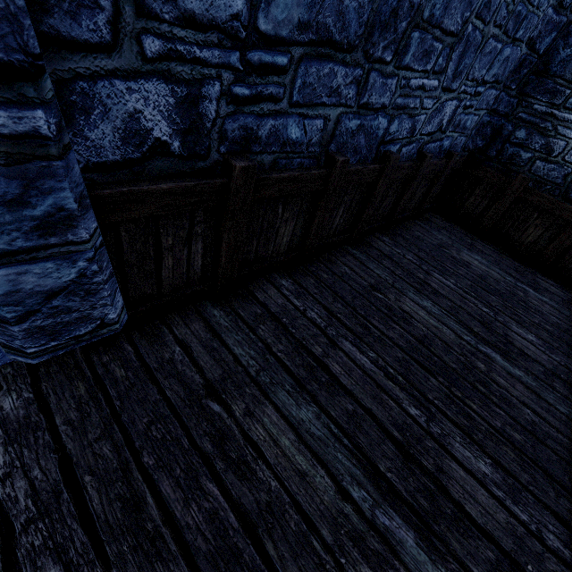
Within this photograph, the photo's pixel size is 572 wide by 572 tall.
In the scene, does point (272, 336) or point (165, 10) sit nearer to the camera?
point (165, 10)

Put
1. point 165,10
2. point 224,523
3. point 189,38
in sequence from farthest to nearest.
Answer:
1. point 224,523
2. point 189,38
3. point 165,10

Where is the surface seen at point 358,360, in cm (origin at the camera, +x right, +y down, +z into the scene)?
(58, 60, 228)

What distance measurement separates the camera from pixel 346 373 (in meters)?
2.16

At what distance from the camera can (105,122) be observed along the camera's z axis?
1.21m

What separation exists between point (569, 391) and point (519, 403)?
76 centimetres

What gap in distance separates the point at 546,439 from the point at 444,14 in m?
3.39

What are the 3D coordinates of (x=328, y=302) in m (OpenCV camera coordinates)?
(0.40, 0.16, 2.70)

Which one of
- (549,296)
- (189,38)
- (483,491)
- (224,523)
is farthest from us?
(549,296)

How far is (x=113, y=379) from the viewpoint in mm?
1686

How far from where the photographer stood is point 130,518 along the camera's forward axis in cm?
127

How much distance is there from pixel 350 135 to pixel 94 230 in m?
2.06

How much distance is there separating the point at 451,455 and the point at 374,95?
8.89ft

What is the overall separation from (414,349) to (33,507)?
103 inches

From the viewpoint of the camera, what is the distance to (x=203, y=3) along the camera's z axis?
3.85 ft

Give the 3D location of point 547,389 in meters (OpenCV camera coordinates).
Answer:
(2.39, 0.95, 2.62)

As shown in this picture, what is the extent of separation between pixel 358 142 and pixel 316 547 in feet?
9.28

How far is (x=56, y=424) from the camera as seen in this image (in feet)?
4.77

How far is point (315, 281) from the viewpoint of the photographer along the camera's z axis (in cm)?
288

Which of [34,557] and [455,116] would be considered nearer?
[34,557]

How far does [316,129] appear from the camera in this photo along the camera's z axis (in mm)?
2078

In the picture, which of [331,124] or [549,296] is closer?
[331,124]

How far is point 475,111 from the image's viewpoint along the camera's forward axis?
12.9 feet
